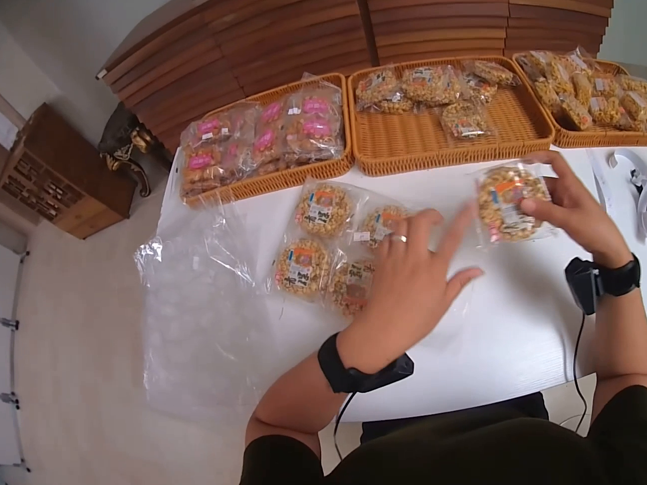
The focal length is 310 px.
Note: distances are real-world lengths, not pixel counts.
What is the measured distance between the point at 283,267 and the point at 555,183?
359 mm

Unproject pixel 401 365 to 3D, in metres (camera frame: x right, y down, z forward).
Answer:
(0.078, 0.127, 0.295)

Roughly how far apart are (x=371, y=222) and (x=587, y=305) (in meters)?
0.311

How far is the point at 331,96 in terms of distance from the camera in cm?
53.0

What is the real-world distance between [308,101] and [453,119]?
256 millimetres

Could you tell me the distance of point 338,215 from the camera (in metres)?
0.432

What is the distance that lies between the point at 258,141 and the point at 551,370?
0.587m

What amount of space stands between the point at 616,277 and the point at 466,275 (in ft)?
0.567

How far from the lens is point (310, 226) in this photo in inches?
17.19

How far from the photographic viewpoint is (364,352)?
27.0 cm

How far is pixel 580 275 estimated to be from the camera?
0.237 metres

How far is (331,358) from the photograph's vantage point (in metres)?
0.282

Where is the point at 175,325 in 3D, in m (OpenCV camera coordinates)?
(-0.265, 0.141, 0.487)

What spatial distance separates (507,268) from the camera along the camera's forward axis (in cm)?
37.6

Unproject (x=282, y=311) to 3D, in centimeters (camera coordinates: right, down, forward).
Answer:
(-6.3, 10.2, 45.0)

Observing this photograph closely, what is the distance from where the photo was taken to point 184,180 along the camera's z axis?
541 millimetres

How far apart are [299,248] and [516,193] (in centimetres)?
28.7

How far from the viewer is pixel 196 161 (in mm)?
542
